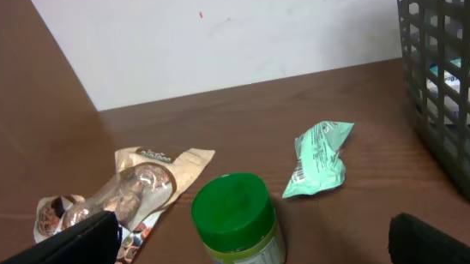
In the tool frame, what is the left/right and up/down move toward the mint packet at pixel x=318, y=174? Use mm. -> 69mm right, 99mm down
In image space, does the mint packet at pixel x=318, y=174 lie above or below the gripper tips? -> above
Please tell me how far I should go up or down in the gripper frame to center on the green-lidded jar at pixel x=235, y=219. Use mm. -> 83mm down
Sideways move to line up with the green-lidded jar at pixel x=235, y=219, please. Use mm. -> 13mm left
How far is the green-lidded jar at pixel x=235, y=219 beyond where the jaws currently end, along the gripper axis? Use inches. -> 3.5in
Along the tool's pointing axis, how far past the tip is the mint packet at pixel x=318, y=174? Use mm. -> 171mm
